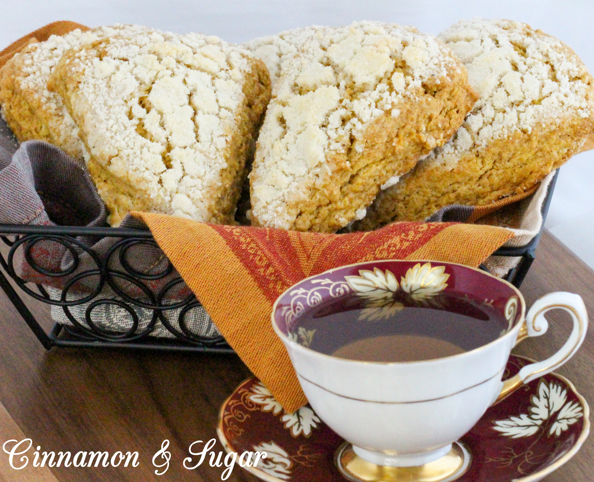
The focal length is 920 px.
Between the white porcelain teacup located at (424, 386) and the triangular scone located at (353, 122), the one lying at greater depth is the triangular scone.
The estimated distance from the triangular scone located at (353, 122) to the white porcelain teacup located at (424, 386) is fifteen centimetres.
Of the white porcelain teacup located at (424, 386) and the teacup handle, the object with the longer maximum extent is the white porcelain teacup.
